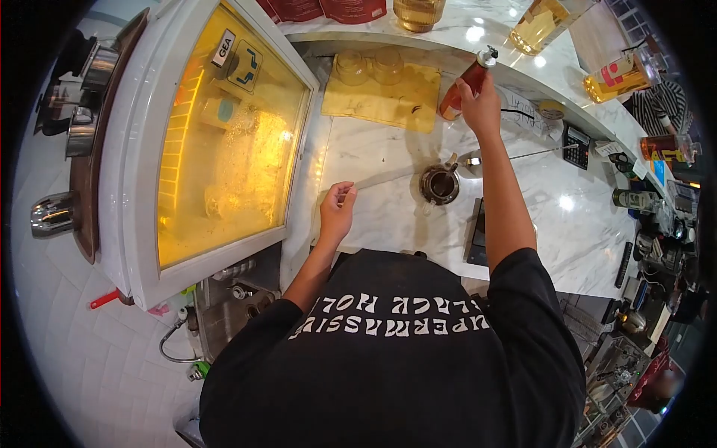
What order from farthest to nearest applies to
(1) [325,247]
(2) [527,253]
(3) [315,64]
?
(3) [315,64] → (1) [325,247] → (2) [527,253]

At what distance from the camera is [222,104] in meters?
0.37

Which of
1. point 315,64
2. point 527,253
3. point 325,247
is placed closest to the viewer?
point 527,253

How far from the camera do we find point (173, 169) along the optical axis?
0.29 meters

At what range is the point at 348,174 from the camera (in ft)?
1.95

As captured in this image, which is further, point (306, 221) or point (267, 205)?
point (306, 221)

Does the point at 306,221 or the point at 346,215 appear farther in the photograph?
the point at 306,221

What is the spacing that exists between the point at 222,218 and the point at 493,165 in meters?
0.58

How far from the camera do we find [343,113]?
0.56 metres

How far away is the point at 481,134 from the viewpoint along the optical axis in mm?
331

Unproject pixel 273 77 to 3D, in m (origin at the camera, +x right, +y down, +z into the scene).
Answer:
(-0.203, -0.349, 0.403)

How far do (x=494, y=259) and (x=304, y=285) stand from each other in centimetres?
35.4

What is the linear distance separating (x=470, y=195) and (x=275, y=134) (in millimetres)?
501

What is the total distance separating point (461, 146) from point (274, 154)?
467mm

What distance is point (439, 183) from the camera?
553 mm

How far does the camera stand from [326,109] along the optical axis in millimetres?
559

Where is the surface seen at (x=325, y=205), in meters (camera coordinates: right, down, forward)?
(-0.082, -0.057, 0.485)

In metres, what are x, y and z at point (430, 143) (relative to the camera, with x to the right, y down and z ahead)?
(0.174, -0.234, 0.552)

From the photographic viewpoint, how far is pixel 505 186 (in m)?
0.31

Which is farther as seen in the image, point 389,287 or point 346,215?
point 346,215

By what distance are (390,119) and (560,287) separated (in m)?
0.78

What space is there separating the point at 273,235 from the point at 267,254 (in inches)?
6.03

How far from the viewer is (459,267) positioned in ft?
1.96
